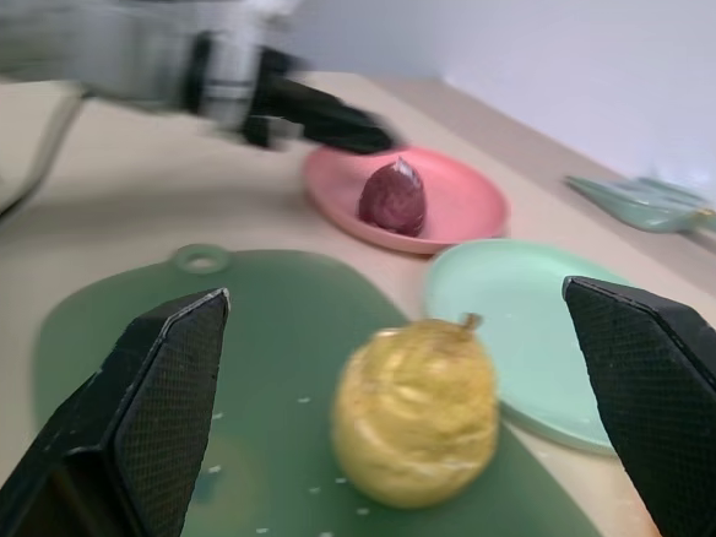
Is it the case that the point at <350, 195> lies farther from the camera than the point at <649, 488>? Answer yes or no. Yes
checking depth order, the point at <655, 419> or the point at <348, 188> nearer the camera? The point at <655, 419>
How much more distant than the point at <185, 79> is the point at <678, 264>? ~198 mm
Estimate depth: the point at <472, 97>. ~831 mm
